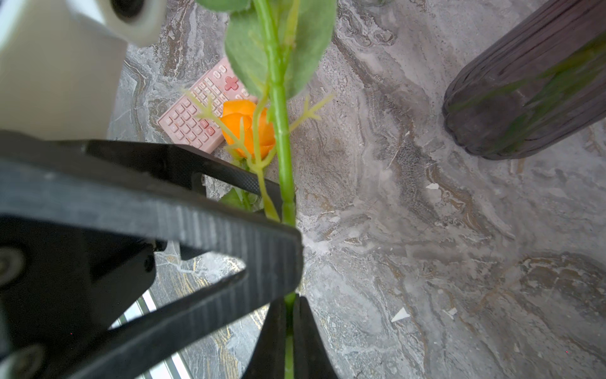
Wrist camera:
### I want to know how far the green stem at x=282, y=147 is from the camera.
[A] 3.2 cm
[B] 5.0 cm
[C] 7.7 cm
C

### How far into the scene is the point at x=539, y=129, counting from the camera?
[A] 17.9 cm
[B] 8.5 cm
A

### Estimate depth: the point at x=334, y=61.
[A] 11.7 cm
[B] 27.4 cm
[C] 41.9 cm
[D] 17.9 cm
B

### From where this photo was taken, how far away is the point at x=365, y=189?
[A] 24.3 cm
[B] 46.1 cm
A

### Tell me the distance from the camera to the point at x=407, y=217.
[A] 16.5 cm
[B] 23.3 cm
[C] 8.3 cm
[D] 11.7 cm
B

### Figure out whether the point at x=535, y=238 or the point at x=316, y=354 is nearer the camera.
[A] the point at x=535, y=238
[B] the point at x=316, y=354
B

